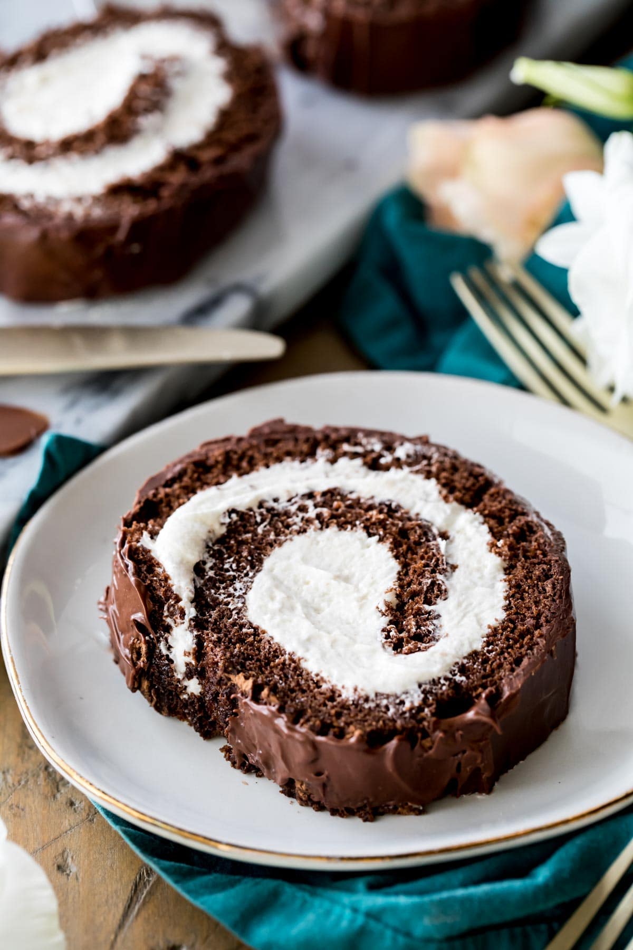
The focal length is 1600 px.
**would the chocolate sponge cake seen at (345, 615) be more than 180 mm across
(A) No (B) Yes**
(A) No

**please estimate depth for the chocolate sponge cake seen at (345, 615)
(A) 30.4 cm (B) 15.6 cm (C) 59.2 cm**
(A) 30.4 cm

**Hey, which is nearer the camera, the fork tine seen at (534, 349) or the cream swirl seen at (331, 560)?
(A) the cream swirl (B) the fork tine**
(A) the cream swirl

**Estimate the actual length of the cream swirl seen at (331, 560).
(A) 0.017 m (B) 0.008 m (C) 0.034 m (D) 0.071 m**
(D) 0.071 m

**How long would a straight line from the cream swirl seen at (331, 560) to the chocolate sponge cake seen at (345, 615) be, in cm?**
1.6 cm

